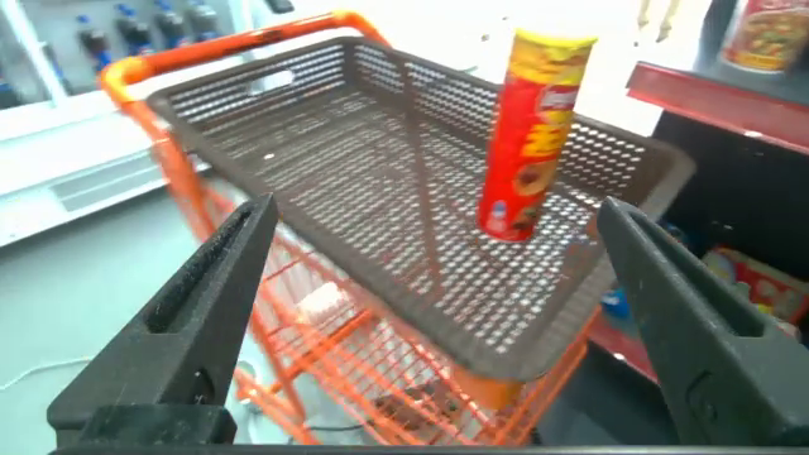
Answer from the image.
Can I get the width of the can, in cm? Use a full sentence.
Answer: A gripper closing on the can needs an opening of about 6.0 cm.
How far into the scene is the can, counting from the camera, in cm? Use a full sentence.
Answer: From where the picture was taken, the can is about 34.3 cm away.
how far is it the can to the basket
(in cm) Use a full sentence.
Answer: Taking depth into account, the can and the basket are 28.6 cm apart.
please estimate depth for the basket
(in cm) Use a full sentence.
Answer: Measured from the camera, the basket is 52.7 cm away.
